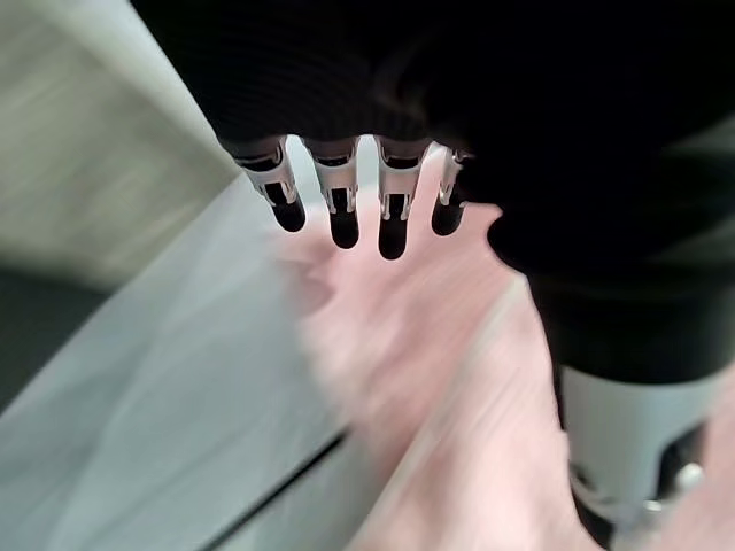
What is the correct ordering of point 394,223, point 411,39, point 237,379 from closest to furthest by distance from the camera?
1. point 411,39
2. point 394,223
3. point 237,379

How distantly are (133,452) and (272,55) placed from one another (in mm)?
248

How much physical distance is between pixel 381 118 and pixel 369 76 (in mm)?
12

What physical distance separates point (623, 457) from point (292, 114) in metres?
0.094

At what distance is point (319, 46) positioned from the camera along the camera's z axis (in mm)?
60

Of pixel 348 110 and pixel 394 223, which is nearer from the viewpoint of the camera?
pixel 348 110

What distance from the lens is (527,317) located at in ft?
0.785

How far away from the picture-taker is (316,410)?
0.800 ft

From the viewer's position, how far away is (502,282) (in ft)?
0.841

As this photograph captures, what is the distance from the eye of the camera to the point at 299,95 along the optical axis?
7.0 cm

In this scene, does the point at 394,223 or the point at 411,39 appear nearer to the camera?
the point at 411,39

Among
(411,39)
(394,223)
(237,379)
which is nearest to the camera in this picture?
(411,39)

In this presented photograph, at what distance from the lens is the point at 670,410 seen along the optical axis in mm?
60

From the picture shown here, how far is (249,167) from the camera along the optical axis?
0.436 feet

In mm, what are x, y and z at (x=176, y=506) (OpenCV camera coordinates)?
(-115, 122, 208)

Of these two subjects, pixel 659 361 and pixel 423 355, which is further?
pixel 423 355

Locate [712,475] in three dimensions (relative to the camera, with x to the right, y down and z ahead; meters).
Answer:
(0.176, 0.094, 0.185)

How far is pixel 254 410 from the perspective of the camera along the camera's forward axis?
0.240m

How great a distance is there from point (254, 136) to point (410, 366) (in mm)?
186

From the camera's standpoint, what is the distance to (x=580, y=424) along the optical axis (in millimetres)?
72

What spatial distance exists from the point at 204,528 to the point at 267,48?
0.782 ft

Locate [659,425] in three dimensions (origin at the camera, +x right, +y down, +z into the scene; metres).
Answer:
(0.049, 0.022, 0.062)

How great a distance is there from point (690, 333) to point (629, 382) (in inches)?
0.48
